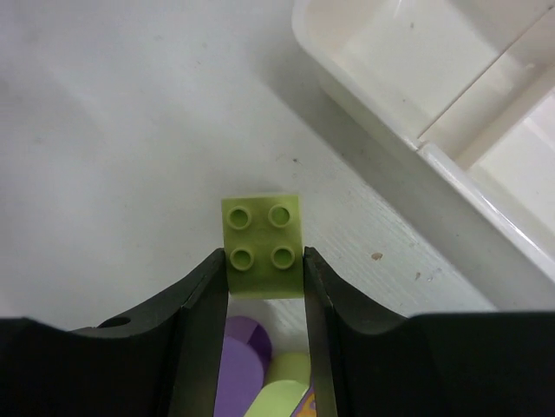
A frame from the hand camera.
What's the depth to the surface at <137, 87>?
~20.5 cm
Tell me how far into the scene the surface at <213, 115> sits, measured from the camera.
~20.0 cm
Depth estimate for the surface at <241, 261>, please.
~13.6 cm
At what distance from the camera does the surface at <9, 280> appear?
~22.2 cm
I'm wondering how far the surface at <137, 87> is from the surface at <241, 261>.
~13.7 cm
